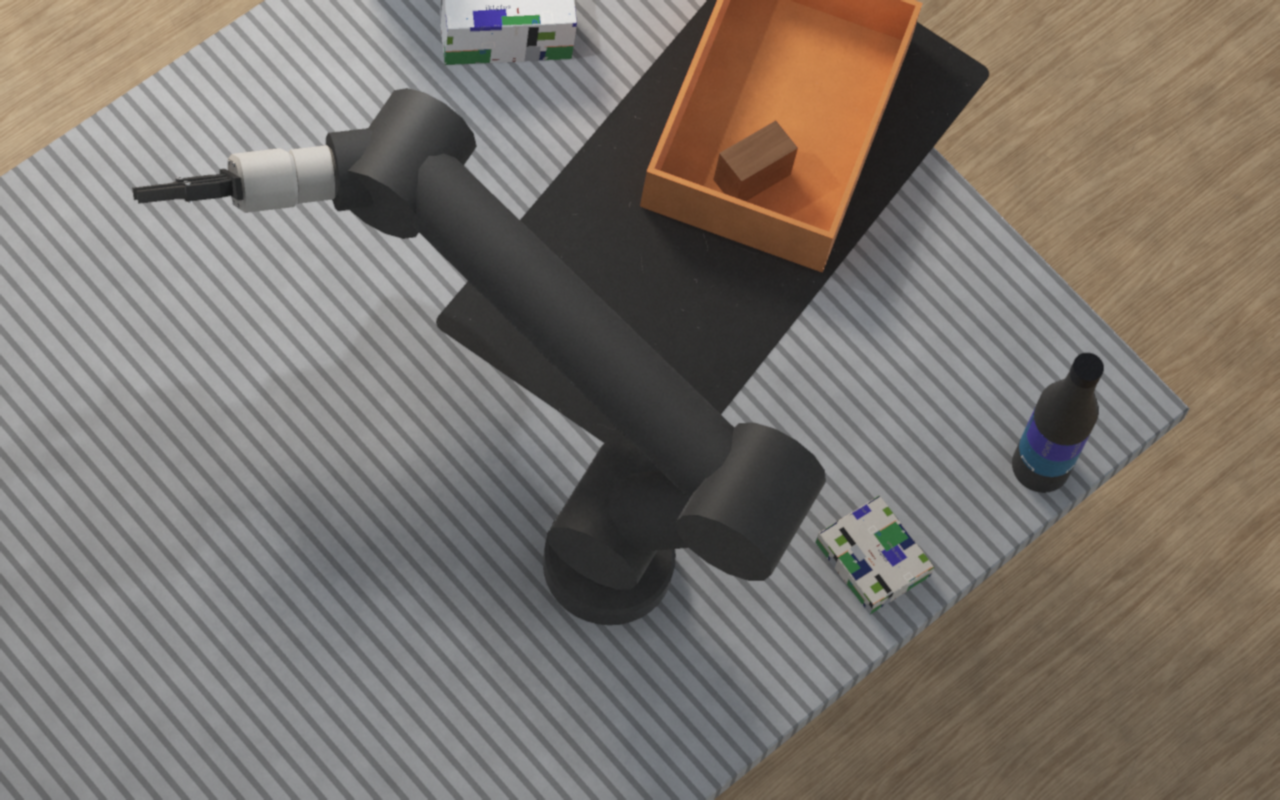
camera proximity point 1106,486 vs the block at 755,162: block at 755,162
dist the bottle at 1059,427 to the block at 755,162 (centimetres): 44
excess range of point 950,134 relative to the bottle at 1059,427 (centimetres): 108
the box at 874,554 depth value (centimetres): 348
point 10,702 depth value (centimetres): 336
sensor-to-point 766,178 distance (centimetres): 364
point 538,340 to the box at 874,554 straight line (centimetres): 44
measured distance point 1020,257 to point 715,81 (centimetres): 37
